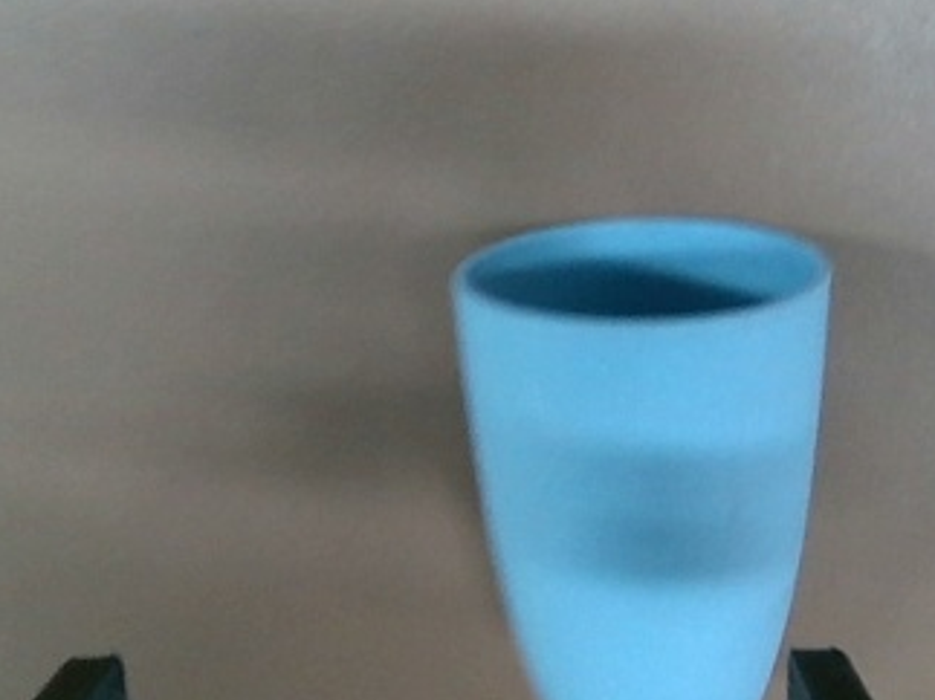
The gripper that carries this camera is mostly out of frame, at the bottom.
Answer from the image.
**Question:** the cup at (646, 478) less than 9.4 cm from the end effector fingertips
**Answer:** Yes.

